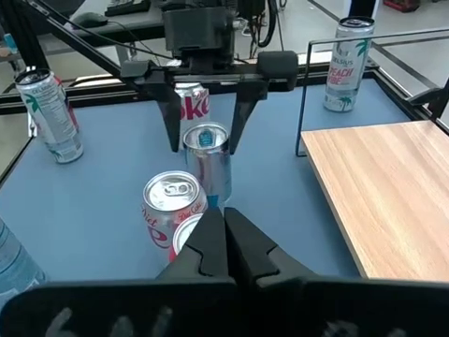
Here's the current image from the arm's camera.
Find the left/right offset of the silver-topped can @ x=173, y=192 relative to the tips of the gripper. I need it in centimeters.
Should be 2.9cm to the left.
Along the gripper's forward direction, how far do the fingertips have left to the silver-topped can @ x=173, y=192? I need it in centimeters.
Still 16.7cm.
I'd like the distance from the camera to the silver can @ x=206, y=136. I need it in centimeters.
It's roughly 33.3cm from the lens.
